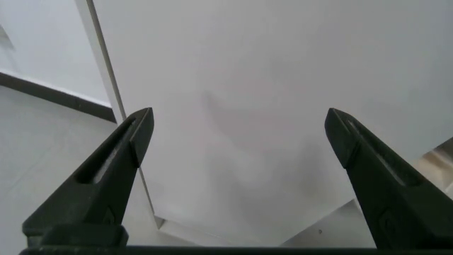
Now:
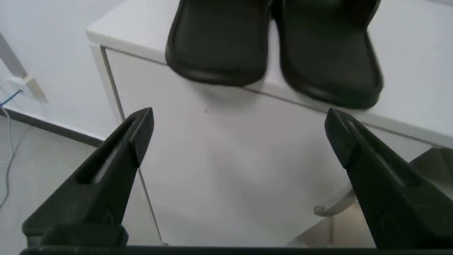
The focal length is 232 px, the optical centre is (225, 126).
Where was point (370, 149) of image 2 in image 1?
on the gripper
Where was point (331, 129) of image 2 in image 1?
on the gripper
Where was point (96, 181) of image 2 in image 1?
on the gripper
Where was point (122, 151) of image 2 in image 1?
on the gripper
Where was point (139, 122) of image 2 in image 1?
on the gripper
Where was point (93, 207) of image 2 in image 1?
on the gripper
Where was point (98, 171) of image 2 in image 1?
on the gripper
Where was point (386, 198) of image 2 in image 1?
on the gripper
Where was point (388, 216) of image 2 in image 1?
on the gripper
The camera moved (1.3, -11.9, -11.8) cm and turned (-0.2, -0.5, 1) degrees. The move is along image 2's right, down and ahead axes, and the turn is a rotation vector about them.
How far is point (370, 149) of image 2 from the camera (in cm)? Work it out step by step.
Same point in image 1: it moves with the camera, so can't triangulate
Depth ≈ 9.2 cm
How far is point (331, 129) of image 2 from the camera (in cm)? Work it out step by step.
Same point in image 1: it moves with the camera, so can't triangulate
Depth ≈ 11.9 cm
